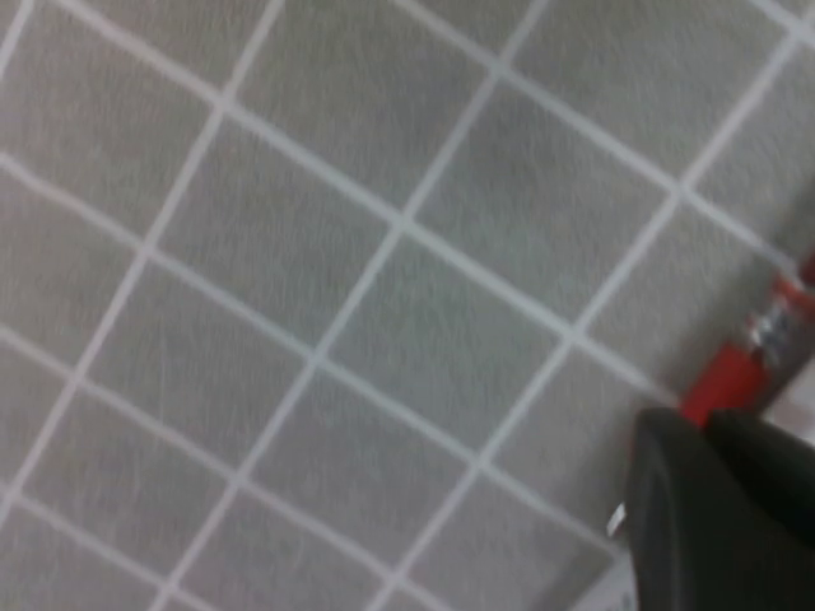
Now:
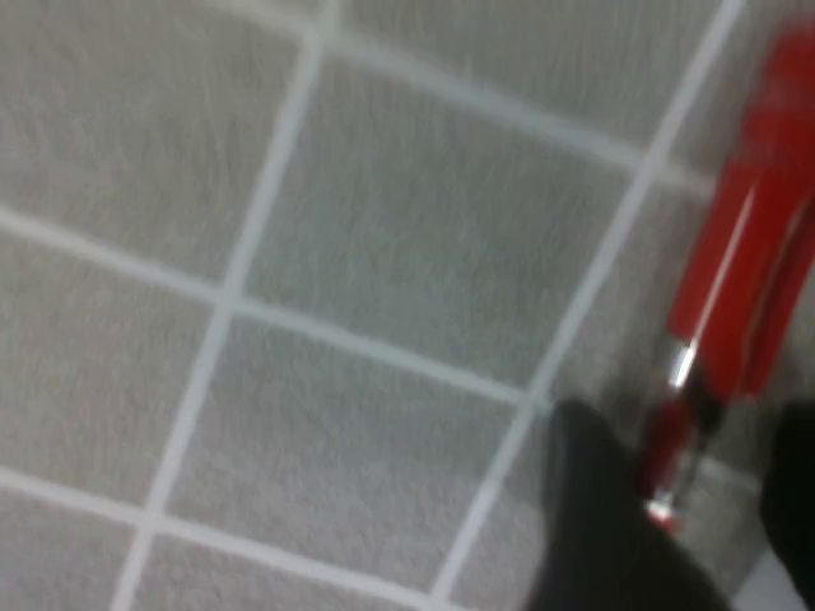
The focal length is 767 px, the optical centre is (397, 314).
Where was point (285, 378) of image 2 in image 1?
[519, 138]
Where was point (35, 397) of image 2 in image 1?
[356, 116]
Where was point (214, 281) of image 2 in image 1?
[493, 59]
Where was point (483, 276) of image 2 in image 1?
[672, 92]
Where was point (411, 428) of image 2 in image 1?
[593, 194]
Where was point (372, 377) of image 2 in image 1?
[577, 150]
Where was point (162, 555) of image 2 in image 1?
[401, 250]
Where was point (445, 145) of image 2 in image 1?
out of view
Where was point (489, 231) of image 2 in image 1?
[684, 60]
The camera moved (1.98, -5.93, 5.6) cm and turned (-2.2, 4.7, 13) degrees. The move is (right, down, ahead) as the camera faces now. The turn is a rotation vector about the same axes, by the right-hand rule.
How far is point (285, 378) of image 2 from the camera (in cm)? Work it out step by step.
Match in image 1: (519, 138)
Lens distortion: small
Without the rotation = (519, 138) rotated by (2.2, -4.7, -13) degrees = (411, 92)
Disparity in y = 92 - 378 = -286 px
Pixels from centre = 92 - 314 = -222 px
Depth = (focal length · move down - pixels from centre · move ahead) / disparity = (767 · (-5.93) - (-222) · 5.6) / (-286) = (-4548.31 - (-1243.2)) / (-286) = -3305.11 / (-286) = 11.6 cm
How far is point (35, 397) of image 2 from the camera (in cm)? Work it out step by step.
Match in image 1: (356, 116)
Lens distortion: small
Without the rotation = (356, 116) rotated by (2.2, -4.7, -13) degrees = (244, 104)
Disparity in y = 104 - 397 = -293 px
Pixels from centre = 104 - 314 = -210 px
Depth = (focal length · move down - pixels from centre · move ahead) / disparity = (767 · (-5.93) - (-210) · 5.6) / (-293) = (-4548.31 - (-1176)) / (-293) = -3372.31 / (-293) = 11.5 cm
